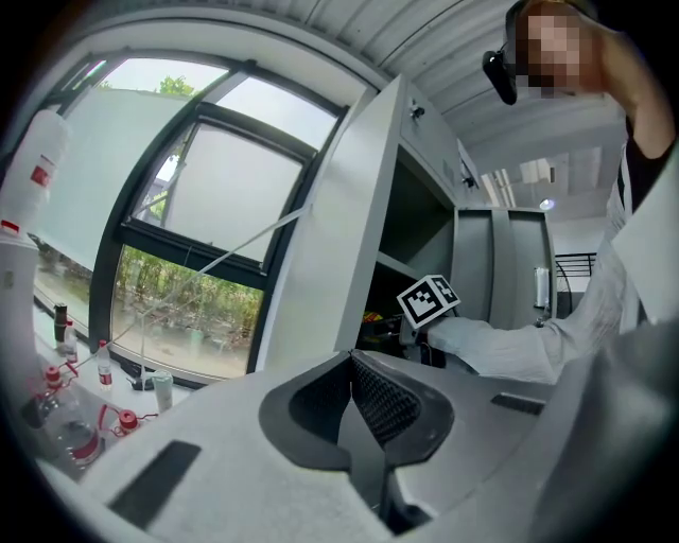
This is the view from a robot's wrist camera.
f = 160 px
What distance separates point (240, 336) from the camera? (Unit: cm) Approximately 73.6 centimeters.
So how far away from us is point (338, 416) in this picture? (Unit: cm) Roughly 8.7 centimeters from the viewpoint.
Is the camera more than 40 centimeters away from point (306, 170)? yes
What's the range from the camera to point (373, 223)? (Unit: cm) Depth: 21.0 centimeters.
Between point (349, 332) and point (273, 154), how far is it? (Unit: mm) About 1121 millimeters, straight-line.
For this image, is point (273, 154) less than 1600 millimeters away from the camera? yes
